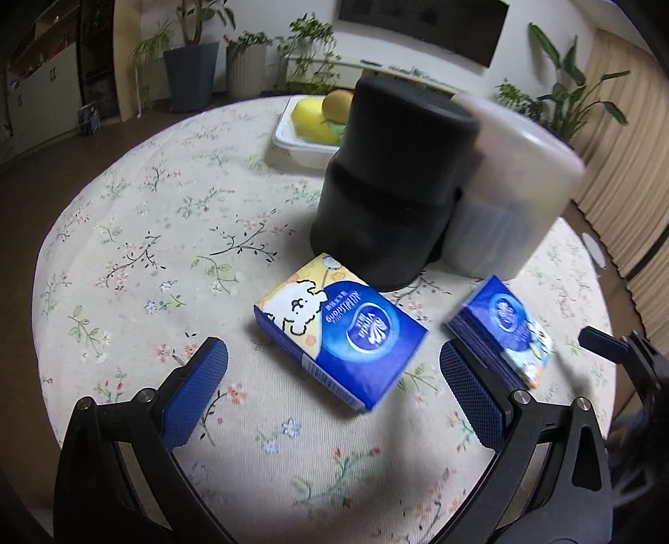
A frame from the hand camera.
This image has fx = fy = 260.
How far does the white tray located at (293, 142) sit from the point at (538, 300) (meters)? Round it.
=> 0.26 meters
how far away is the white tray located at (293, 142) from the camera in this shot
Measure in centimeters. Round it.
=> 20 centimeters
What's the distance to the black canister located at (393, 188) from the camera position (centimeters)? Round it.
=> 11 centimeters
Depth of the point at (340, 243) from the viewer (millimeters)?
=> 147 millimeters
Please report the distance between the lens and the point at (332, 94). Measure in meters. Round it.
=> 0.23 meters
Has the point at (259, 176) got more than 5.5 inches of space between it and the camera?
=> yes
